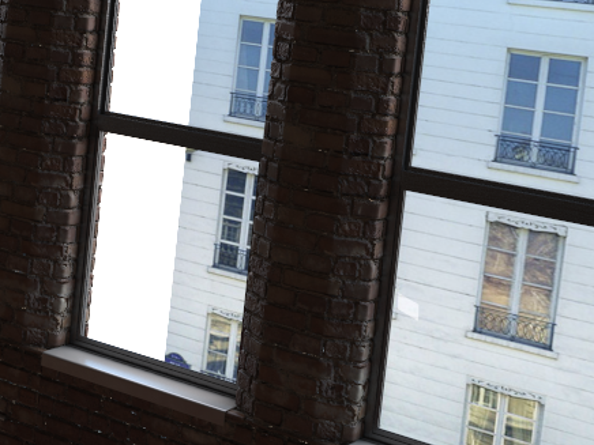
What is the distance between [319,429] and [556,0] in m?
1.82

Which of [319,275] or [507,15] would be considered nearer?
[507,15]

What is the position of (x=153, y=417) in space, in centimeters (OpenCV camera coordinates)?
(-59, 78, 505)

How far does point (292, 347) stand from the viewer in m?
4.70

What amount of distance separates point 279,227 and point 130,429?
114 cm

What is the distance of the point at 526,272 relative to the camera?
4.37 m

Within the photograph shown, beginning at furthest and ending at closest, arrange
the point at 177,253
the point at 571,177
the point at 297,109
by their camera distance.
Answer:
1. the point at 177,253
2. the point at 297,109
3. the point at 571,177

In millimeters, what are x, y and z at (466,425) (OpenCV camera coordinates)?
(615, 728, 4553)

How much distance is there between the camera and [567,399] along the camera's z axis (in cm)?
435

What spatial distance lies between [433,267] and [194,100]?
4.09 feet

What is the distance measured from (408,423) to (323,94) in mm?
1274

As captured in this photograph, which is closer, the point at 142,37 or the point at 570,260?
the point at 570,260

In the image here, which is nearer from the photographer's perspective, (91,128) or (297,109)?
(297,109)

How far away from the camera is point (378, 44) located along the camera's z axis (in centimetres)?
441

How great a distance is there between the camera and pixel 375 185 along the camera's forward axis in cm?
450

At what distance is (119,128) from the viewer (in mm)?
5190

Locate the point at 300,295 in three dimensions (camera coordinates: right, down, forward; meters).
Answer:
(0.01, 0.27, 4.64)

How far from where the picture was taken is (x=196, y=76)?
5.01 meters

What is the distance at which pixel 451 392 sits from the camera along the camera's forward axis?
457 centimetres

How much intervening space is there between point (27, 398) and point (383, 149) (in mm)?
2034

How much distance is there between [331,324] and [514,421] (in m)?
0.73

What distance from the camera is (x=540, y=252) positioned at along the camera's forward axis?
4.33m

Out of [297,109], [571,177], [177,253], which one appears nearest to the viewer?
[571,177]
